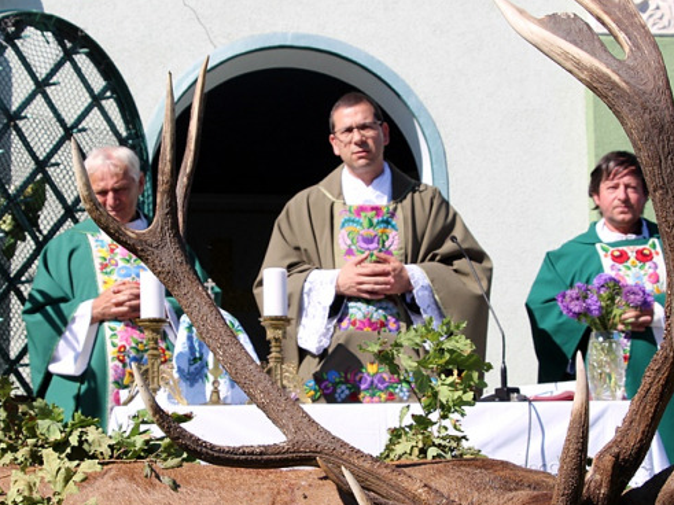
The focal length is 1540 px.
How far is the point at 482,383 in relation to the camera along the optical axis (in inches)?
189

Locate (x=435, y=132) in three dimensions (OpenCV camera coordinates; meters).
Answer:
(0.53, -0.64, 8.23)

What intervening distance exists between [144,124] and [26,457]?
13.2ft

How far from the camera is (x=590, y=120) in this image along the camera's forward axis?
830 centimetres

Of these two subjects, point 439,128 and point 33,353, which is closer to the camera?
point 33,353

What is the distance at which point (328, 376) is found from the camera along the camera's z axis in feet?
20.2

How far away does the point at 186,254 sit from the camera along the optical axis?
4.04 metres

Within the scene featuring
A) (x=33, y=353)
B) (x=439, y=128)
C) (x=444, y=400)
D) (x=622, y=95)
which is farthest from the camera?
(x=439, y=128)

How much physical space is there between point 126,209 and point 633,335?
2.11 m

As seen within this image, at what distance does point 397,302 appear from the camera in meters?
6.21

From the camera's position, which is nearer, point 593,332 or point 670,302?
point 670,302

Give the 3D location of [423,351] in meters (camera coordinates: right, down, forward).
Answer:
(0.34, 0.39, 6.10)

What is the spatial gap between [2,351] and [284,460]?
4.06 meters

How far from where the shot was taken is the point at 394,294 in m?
6.12

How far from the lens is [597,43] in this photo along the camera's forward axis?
3648 millimetres

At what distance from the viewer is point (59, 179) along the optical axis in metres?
7.99

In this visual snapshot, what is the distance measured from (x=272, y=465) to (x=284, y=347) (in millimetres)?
2295

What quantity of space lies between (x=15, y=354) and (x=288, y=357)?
214cm

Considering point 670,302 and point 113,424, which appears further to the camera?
point 113,424

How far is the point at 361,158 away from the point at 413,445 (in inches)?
90.2

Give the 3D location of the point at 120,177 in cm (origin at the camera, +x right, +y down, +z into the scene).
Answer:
(-88, -30, 625)

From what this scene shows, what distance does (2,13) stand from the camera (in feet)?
24.9

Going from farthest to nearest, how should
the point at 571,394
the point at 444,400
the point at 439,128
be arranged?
the point at 439,128 > the point at 571,394 > the point at 444,400
